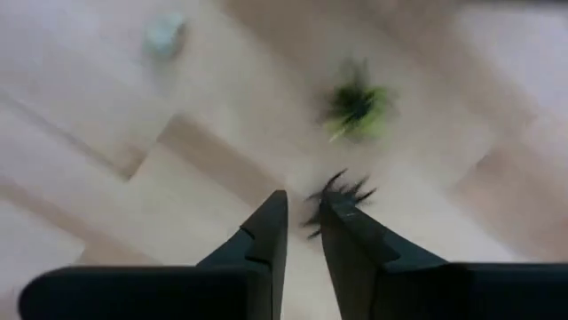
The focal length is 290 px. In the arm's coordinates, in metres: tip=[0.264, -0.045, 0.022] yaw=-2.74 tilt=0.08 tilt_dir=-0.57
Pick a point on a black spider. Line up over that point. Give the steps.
Black spider: at (359, 196)
Where the gripper would land: (307, 177)
Gap right in the picture: about 0.026 m
Gap up in the picture: about -0.010 m
Picture right, in the arm's axes = (cos(yaw), sin(yaw)) = (cos(-2.74), sin(-2.74)) = (-0.920, -0.391)
Picture up, in the arm's axes = (-sin(yaw), cos(yaw)) = (0.391, -0.920)
Move = gap right * picture right + gap up * picture up = 0.026 * (-0.920, -0.391) + (-0.010) * (0.391, -0.920) = (-0.028, -0.001) m
Target = tip + move = (0.264, -0.045) + (-0.028, -0.001) = (0.236, -0.046) m
Length of the move = sqrt((-0.028)^2 + (-0.001)^2) = 0.028 m
Lined up already (within 0.02 m)? 0.028 >= 0.02, so no
